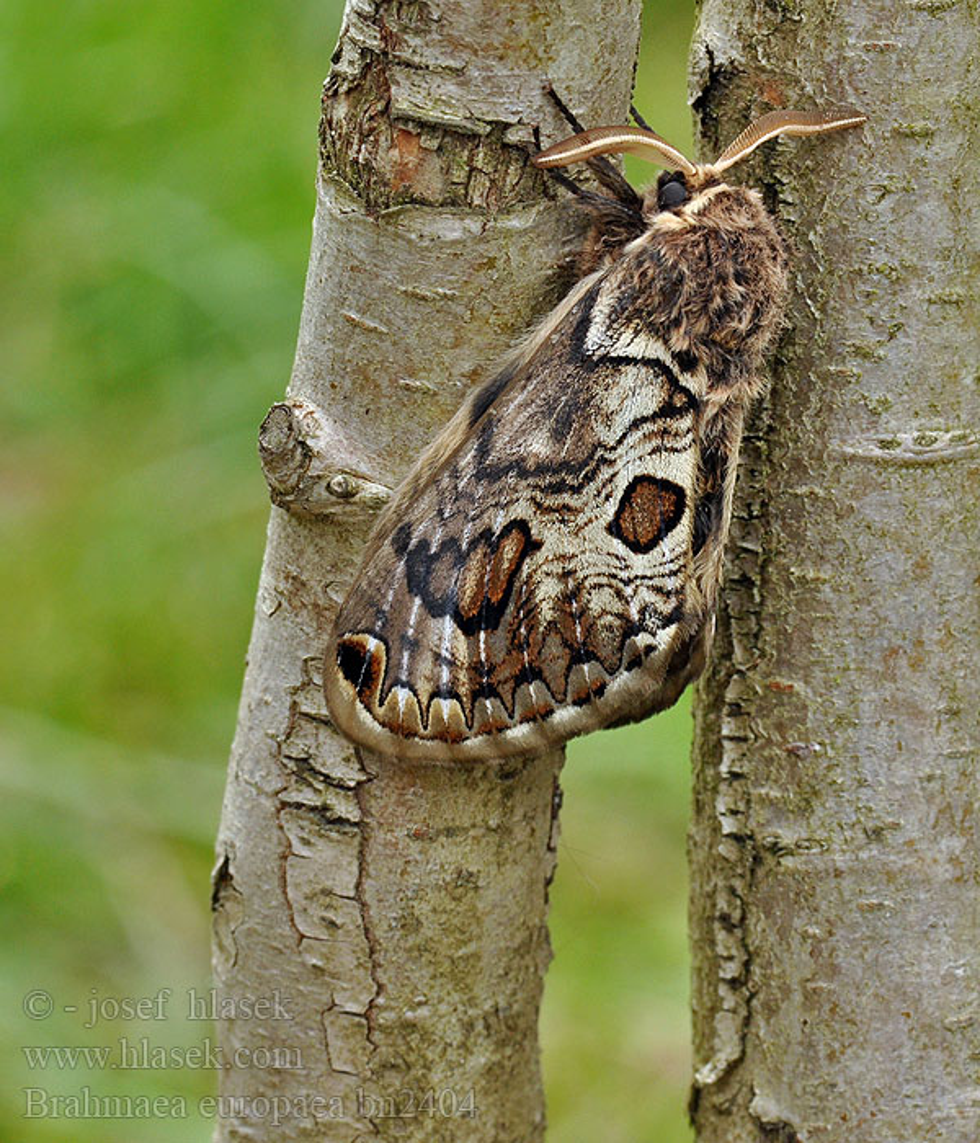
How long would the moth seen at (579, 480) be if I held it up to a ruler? ~1.8in
